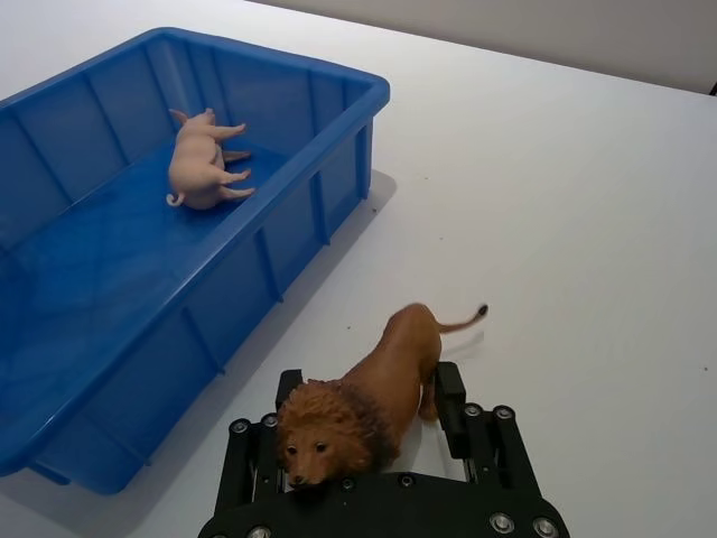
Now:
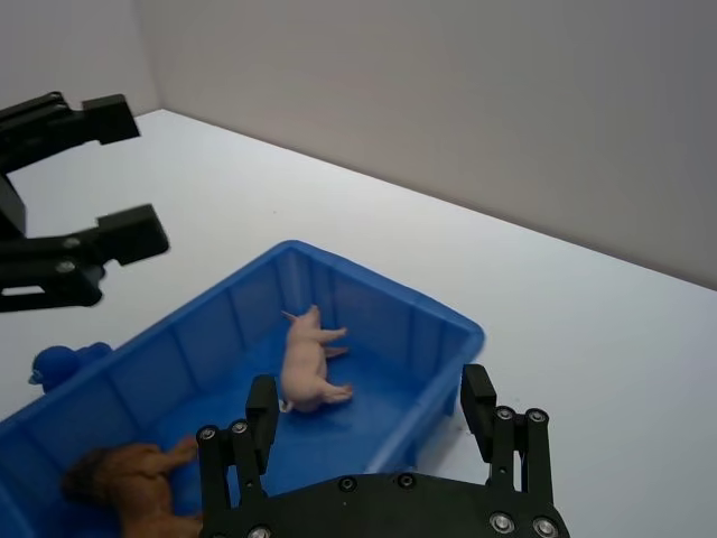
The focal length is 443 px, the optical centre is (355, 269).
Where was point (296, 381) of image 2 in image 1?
[185, 169]
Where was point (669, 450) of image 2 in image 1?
[582, 202]
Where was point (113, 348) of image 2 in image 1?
out of view
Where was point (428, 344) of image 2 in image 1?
[332, 119]
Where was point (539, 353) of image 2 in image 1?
[456, 140]
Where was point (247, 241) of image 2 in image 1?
hidden
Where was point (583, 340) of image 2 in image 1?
[499, 125]
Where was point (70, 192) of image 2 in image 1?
out of view
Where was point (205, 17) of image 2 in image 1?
out of view
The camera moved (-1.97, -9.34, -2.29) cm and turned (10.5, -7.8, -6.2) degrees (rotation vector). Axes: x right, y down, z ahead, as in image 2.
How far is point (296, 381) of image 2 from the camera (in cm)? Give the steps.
Match in image 1: (185, 169)
Lens distortion: small
Without the rotation = (185, 169) rotated by (-10.5, 7.8, 6.2) degrees = (261, 241)
Shift in y = 241 - 381 = -140 px
Pixels from centre = 241 - 269 = -28 px
Depth = (focal length × move down - pixels from centre × move ahead) / shift = (443 × (-9.34) - (-28) × (-2.29)) / (-140) = (-4137.62 - 64.12) / (-140) = -4201.74 / (-140) = 30.0 cm
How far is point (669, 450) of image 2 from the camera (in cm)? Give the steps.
Match in image 1: (582, 202)
Lens distortion: small
Without the rotation = (582, 202) rotated by (-10.5, 7.8, 6.2) degrees = (665, 312)
Shift in y = 312 - 450 = -138 px
Pixels from centre = 312 - 269 = 43 px
Depth = (focal length × move down - pixels from centre × move ahead) / shift = (443 × (-9.34) - 43 × (-2.29)) / (-138) = (-4137.62 - (-98.47)) / (-138) = -4039.15 / (-138) = 29.3 cm
